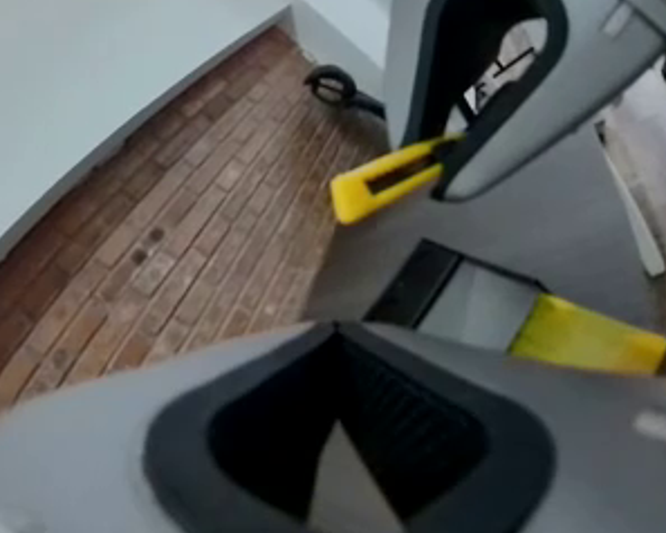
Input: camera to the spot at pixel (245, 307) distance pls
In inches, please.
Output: 37.1 in.
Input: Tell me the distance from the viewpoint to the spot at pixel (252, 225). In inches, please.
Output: 39.7 in.
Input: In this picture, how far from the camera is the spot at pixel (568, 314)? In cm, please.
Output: 37.6 cm.
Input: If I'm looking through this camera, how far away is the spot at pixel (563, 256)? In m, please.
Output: 0.446 m.
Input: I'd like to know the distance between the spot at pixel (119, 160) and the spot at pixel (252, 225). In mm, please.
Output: 426 mm.
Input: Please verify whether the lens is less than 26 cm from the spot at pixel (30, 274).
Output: No.
